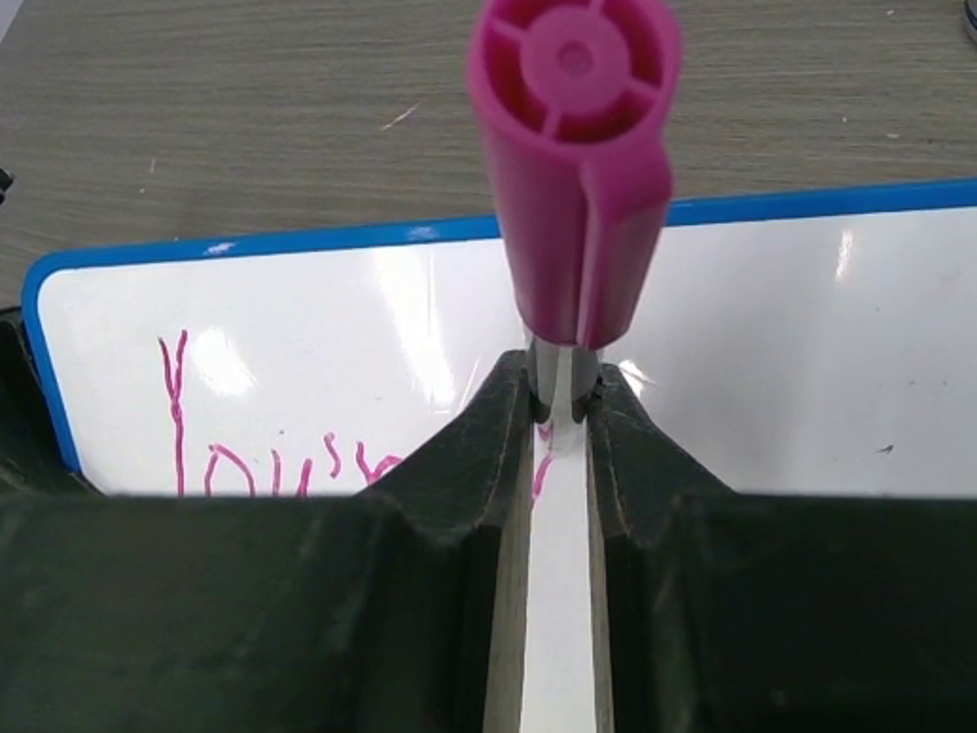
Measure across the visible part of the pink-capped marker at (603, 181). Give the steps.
True size ~ 1.4 cm
Endpoints: (489, 173), (670, 186)
Apparent size = sqrt((670 - 489)**2 + (186 - 173)**2) = 181 px
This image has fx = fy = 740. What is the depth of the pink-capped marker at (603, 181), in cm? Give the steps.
Distance = focal length * true size / apparent size = 740 * 1.4 / 181 = 5.7 cm
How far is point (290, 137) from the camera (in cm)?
43.6
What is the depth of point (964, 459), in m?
0.168
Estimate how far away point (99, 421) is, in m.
0.239
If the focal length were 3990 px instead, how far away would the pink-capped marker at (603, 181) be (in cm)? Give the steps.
Distance = focal length * true size / apparent size = 3990 * 1.4 / 181 = 30.9 cm
